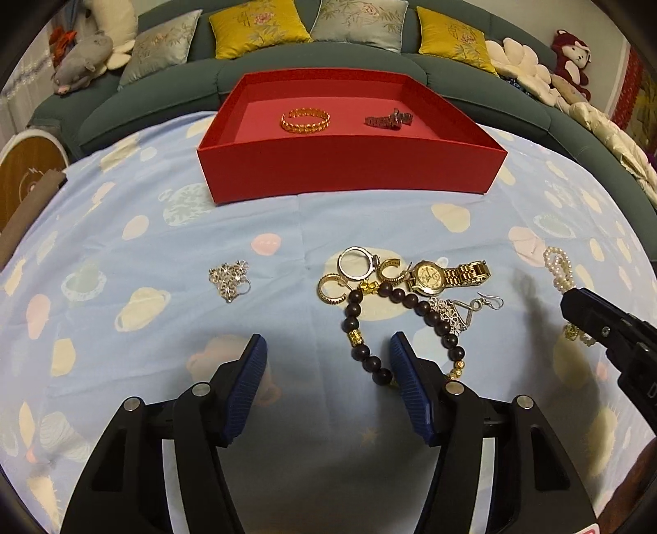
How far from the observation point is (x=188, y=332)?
120mm

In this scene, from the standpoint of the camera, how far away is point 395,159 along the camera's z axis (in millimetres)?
160

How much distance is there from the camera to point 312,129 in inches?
9.12

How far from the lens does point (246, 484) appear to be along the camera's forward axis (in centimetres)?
8.1

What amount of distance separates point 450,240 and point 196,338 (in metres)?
0.169

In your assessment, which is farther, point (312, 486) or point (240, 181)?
point (240, 181)

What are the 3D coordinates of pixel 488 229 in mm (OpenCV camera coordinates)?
(125, -37, 171)

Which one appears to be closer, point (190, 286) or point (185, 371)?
point (185, 371)

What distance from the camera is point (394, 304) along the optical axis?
135mm

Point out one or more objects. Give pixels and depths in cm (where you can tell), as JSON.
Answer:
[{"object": "gold bangle", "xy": [305, 119]}, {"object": "dark watch", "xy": [388, 119], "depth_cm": 24.2}, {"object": "red tray", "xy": [349, 173], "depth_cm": 16.7}, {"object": "silver ring", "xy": [355, 261]}, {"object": "gold watch", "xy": [446, 276], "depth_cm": 14.3}, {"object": "dark bead bracelet", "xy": [361, 329]}]

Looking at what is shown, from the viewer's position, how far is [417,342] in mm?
123

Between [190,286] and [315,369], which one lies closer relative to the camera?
[315,369]

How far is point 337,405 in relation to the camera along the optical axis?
0.106 m

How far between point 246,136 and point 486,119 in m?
0.945

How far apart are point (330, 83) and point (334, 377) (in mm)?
356

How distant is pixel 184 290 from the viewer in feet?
0.441

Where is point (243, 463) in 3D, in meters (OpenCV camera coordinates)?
(-0.039, 0.085, 0.088)

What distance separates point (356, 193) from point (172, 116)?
2.808ft
